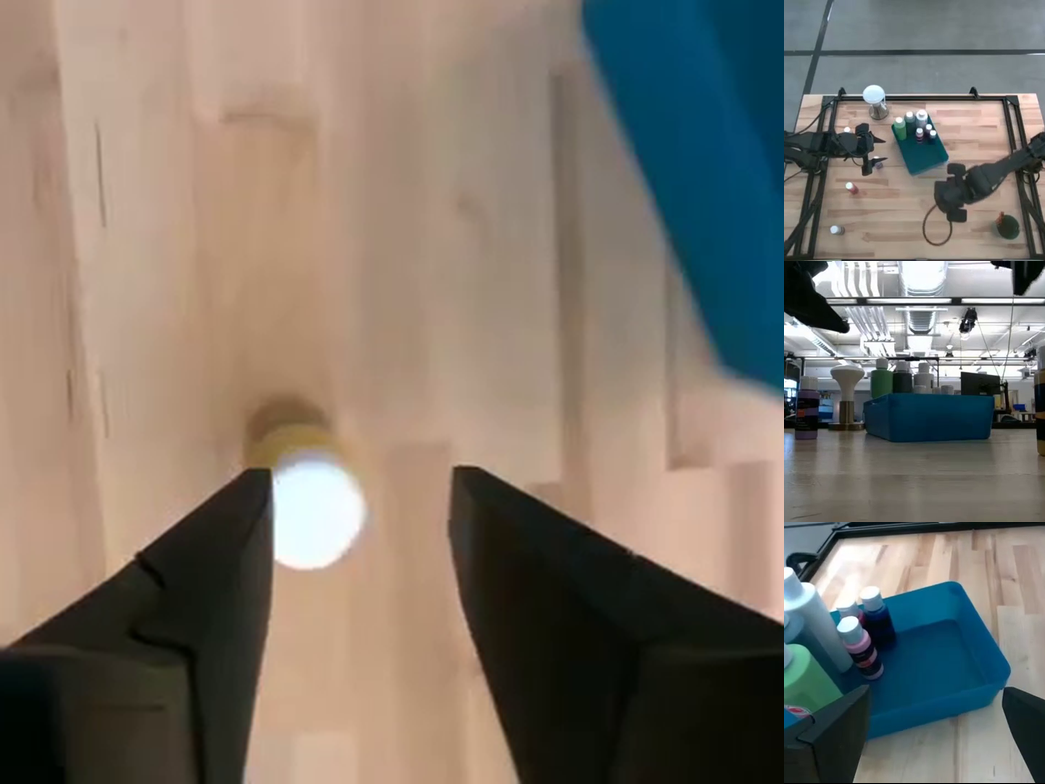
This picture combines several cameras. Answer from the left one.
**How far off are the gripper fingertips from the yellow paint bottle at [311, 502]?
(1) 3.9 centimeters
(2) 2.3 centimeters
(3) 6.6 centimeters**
3

